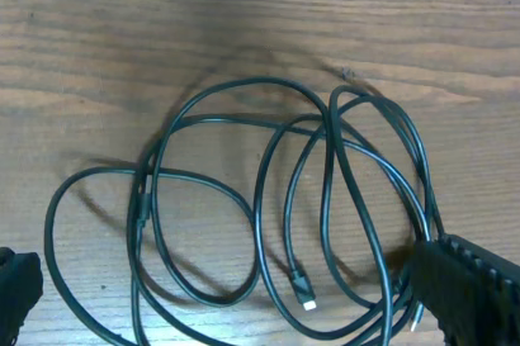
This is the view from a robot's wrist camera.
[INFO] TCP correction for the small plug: right by 5.3 cm; down by 15.1 cm
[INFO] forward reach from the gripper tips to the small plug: 13.1 cm
